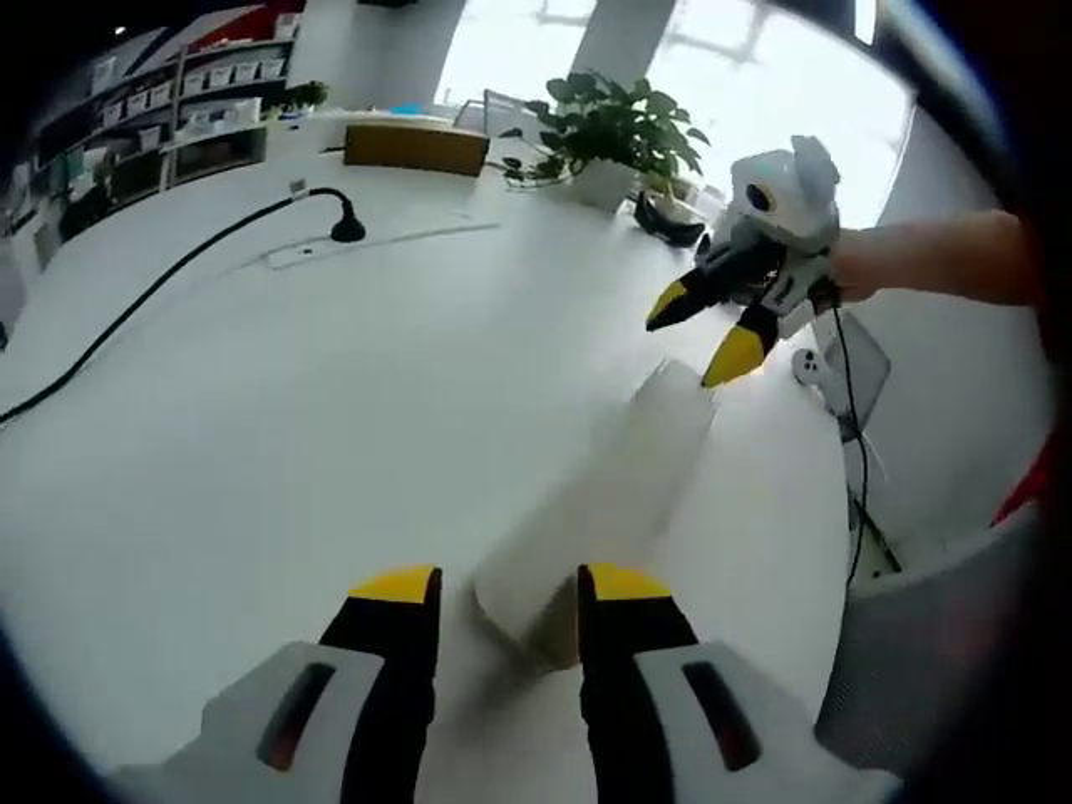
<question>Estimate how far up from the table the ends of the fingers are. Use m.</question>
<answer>0.035 metres</answer>
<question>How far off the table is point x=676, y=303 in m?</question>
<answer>0.067 metres</answer>
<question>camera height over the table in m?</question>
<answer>0.155 metres</answer>
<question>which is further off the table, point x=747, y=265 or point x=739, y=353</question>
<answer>point x=747, y=265</answer>
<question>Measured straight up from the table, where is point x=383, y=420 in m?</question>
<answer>0.000 metres</answer>
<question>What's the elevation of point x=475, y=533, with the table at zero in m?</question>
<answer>0.000 metres</answer>
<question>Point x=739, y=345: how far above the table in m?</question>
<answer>0.086 metres</answer>
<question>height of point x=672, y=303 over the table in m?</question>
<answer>0.065 metres</answer>
